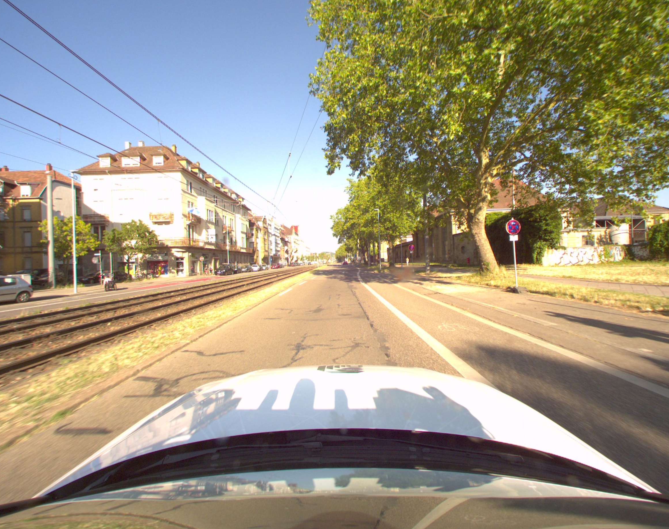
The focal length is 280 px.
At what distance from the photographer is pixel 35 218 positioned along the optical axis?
40.4m

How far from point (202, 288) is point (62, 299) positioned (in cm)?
740

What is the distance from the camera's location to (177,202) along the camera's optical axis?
4029cm

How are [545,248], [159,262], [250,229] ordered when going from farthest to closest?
[250,229]
[159,262]
[545,248]

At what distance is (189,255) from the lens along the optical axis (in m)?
42.3

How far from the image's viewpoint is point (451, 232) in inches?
1703

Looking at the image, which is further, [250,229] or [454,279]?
[250,229]

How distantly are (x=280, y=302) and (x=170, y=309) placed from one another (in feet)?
12.9

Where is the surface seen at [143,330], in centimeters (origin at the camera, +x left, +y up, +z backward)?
(467, -158, -686)

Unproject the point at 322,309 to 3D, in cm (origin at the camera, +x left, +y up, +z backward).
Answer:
(38, -141, -887)

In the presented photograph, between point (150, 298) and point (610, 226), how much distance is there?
62097 mm

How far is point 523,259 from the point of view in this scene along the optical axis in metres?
26.6

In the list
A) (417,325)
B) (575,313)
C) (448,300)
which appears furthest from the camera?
(448,300)

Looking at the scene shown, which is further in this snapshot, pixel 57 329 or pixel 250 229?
pixel 250 229

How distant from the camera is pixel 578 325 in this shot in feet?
19.6

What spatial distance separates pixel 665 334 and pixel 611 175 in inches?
664

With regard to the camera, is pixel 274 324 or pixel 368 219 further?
pixel 368 219

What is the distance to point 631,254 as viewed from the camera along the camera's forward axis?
27551 mm

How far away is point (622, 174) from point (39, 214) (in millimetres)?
63302

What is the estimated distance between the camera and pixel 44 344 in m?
5.92

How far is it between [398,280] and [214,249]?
3943cm

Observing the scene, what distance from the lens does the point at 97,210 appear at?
1591 inches

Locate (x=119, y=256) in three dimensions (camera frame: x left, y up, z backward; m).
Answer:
(27.70, 1.01, -35.98)
